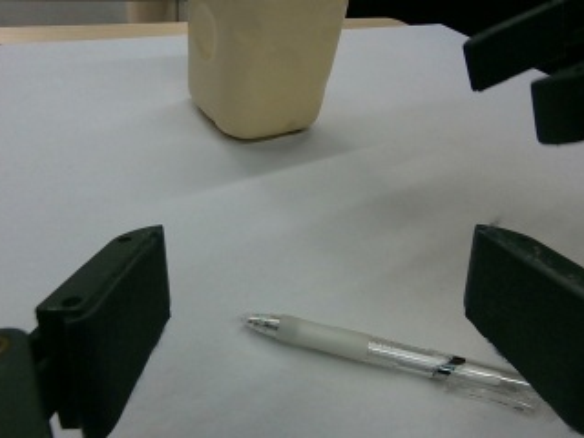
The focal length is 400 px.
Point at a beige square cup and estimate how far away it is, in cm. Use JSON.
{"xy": [263, 41], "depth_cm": 22.7}
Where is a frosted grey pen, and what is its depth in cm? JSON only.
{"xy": [484, 382], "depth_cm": 16.7}
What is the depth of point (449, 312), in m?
0.20
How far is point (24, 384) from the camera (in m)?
0.05
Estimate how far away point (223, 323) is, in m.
0.17
